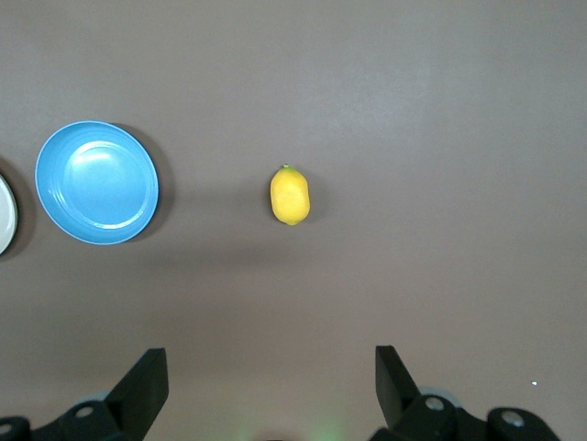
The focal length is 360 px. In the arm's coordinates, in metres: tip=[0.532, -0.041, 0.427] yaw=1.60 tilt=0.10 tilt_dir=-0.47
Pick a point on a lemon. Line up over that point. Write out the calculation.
Lemon: pixel (290, 197)
Going straight down, the gripper lands at: (298, 210)
Offset right in the picture ≈ -0.011 m
Offset up in the picture ≈ 0.020 m
Picture right, in the arm's axes = (cos(yaw), sin(yaw)) = (cos(1.60), sin(1.60)) = (-0.029, 1.000)
Picture up, in the arm's axes = (-sin(yaw), cos(yaw)) = (-1.000, -0.029)
Move = offset right × picture right + offset up × picture up = -0.011 × (-0.029, 1.000) + 0.020 × (-1.000, -0.029) = (-0.020, -0.012) m
Target = tip + move = (0.532, -0.041) + (-0.020, -0.012) = (0.512, -0.053) m
Distance to move = √((-0.020)² + (-0.012)²) = 0.023 m
Lined up already (within 0.02 m)? 0.023 ≥ 0.02, so no
